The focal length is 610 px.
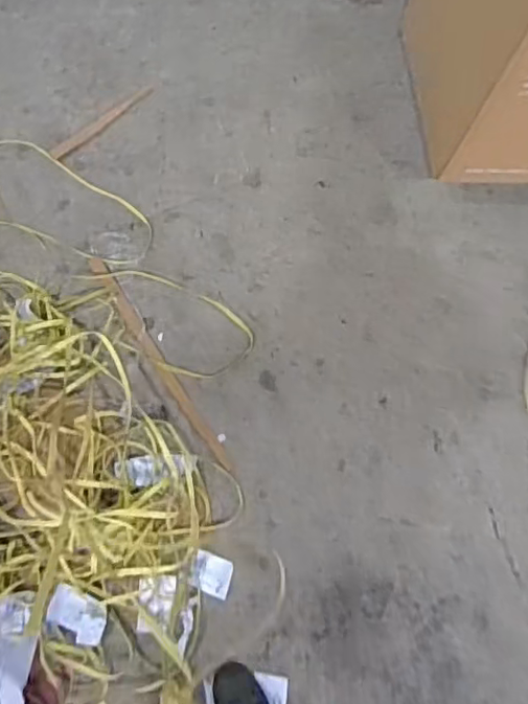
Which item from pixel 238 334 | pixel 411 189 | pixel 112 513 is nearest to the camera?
pixel 112 513

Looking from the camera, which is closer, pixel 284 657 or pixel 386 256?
pixel 284 657

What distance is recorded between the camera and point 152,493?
1.43 meters

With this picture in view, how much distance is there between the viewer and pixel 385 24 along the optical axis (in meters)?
2.00

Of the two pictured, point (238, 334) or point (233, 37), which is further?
point (233, 37)

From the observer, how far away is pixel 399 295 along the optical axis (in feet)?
5.65

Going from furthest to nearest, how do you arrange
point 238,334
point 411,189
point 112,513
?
point 411,189 → point 238,334 → point 112,513

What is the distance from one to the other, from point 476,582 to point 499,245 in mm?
875

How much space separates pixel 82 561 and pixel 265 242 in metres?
0.92

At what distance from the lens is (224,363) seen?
159.8cm

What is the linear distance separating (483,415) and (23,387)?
1121 mm

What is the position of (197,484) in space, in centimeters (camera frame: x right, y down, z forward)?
(-15.9, 30.0, 147.3)

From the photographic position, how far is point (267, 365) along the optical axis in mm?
1599

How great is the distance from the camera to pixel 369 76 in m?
1.92

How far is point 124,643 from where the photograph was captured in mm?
1377

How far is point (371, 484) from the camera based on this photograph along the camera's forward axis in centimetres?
154.1

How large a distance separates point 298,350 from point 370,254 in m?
0.36

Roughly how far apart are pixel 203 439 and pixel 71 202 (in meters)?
0.76

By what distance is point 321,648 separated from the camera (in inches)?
56.36

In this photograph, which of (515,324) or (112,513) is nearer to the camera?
(112,513)

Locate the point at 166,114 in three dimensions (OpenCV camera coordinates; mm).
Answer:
(-301, -739, 1811)

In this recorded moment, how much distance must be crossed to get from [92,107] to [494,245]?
4.118 feet

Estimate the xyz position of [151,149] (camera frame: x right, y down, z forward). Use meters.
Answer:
(-0.342, -0.617, 1.778)
